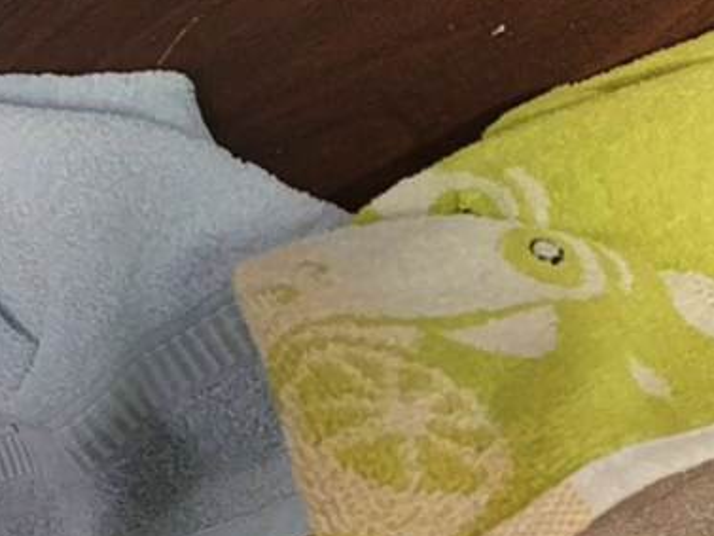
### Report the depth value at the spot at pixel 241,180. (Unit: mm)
211 millimeters

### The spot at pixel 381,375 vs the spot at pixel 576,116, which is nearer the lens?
The spot at pixel 381,375

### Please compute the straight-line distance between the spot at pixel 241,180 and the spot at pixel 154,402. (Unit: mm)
79 millimeters

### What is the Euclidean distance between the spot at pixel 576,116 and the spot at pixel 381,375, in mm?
117 millimeters

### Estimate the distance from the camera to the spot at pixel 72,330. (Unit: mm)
186 millimeters

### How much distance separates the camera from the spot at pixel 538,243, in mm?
158 millimeters

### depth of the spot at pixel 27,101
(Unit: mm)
246 millimeters

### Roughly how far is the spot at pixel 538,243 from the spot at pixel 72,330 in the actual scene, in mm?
141 millimeters

